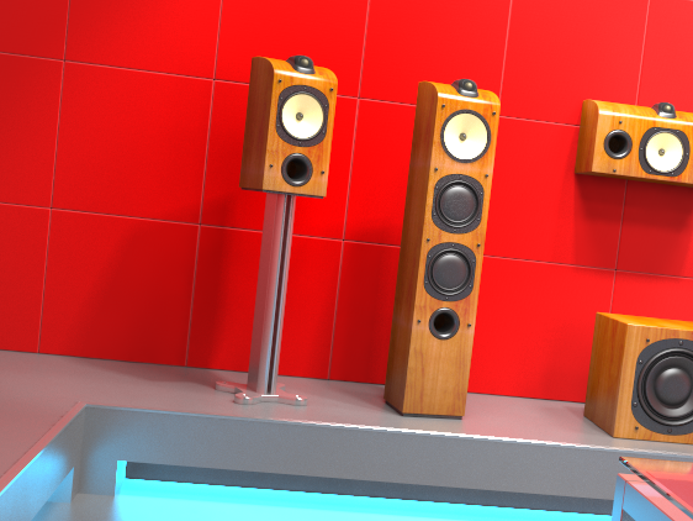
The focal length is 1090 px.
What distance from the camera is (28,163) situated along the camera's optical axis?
12.5 ft

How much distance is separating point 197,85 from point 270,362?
1.04 m

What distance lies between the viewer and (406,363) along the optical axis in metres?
3.36

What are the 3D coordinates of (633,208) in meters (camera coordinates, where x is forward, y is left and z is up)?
(3.92, -1.04, 0.19)

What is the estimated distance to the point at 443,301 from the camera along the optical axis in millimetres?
3349

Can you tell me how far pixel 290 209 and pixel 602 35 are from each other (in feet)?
4.50

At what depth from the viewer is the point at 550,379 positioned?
3942 millimetres

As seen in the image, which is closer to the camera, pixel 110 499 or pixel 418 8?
pixel 110 499

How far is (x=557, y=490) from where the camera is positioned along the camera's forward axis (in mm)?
3159

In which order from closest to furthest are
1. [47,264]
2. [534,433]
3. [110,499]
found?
[110,499] < [534,433] < [47,264]

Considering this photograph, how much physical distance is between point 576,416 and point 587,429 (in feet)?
0.68

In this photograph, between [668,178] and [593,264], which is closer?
[668,178]

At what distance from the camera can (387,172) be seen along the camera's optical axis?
3.87 meters

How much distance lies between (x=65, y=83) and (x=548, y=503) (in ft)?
6.95

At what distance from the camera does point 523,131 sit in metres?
3.89

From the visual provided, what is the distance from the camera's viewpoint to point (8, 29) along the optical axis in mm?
3777

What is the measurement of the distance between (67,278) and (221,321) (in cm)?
54

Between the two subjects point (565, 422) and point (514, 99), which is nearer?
point (565, 422)

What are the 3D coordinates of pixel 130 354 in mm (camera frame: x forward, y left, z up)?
(3857, 748, -329)

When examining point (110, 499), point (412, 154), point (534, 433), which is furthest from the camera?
point (412, 154)

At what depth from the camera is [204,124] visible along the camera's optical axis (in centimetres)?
383

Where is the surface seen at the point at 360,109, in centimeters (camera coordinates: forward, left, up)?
(385, -5, 53)

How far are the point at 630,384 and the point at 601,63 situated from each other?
1.22m
